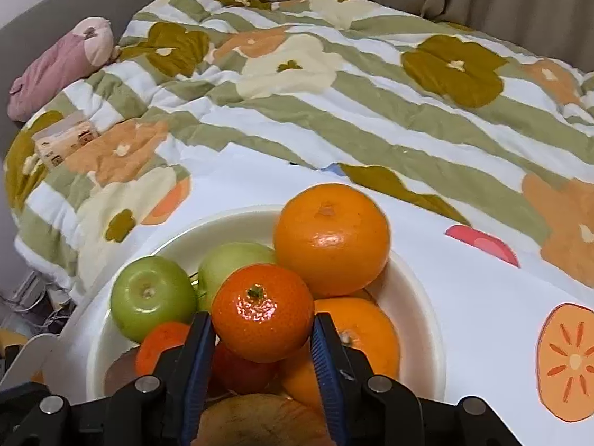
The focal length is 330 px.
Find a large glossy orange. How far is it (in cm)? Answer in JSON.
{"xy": [330, 234], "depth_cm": 14.1}
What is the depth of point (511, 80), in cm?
45.8
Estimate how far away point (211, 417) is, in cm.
11.7
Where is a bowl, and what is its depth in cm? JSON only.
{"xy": [401, 296], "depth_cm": 16.1}
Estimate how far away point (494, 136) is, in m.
0.464
